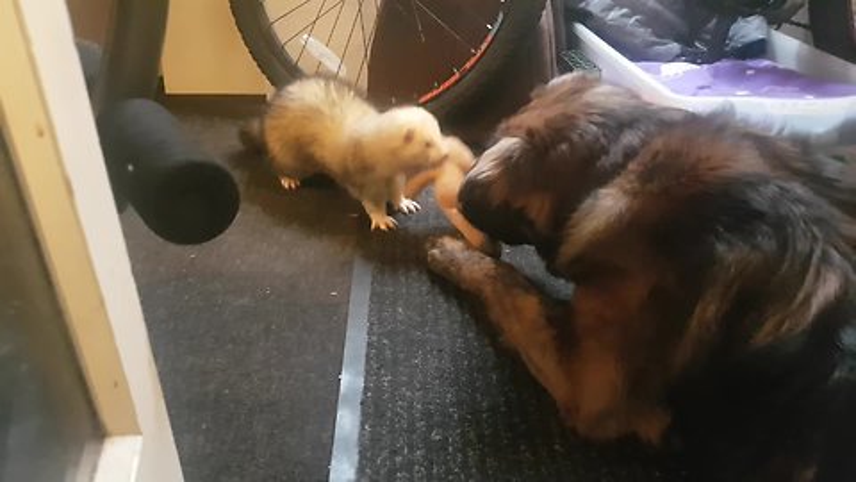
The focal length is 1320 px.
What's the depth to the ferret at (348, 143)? Its depth is about 1929 millimeters.
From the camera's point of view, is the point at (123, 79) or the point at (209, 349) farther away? the point at (209, 349)
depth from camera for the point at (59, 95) Maybe 1031 millimeters.
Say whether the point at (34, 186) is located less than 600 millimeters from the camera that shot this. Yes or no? No
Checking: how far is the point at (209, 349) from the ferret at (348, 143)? It's about 416 millimeters.
